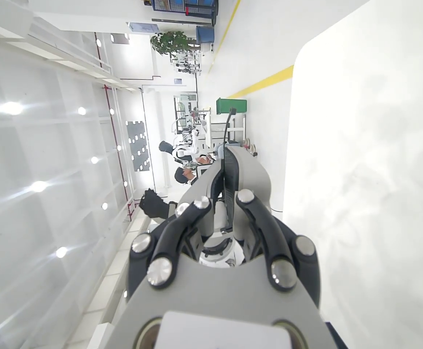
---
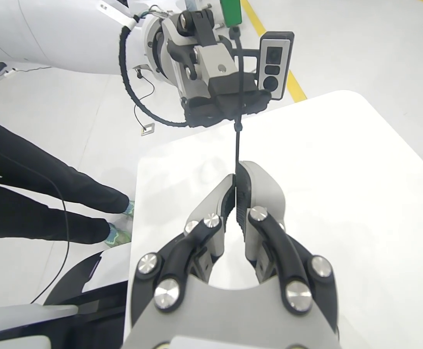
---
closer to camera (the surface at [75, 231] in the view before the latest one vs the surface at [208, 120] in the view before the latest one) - the surface at [208, 120] in the view before the latest one
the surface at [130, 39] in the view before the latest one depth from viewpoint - 5.71 m
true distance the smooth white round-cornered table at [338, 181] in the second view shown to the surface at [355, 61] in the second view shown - 1.67 m
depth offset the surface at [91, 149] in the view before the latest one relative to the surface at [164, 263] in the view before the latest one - 5.06 m
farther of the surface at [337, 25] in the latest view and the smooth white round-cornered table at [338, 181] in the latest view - the surface at [337, 25] in the latest view
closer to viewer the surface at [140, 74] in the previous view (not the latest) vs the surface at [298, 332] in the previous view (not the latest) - the surface at [298, 332] in the previous view (not the latest)
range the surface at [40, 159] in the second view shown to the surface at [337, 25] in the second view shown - 2.50 m
